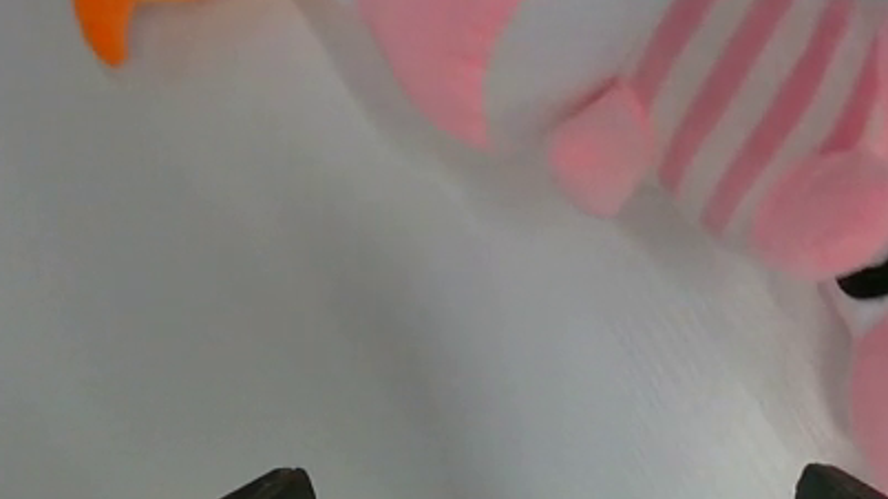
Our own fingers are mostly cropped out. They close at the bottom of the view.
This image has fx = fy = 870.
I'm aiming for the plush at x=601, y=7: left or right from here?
Right
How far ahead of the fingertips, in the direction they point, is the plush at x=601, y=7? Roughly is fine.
0.14 metres
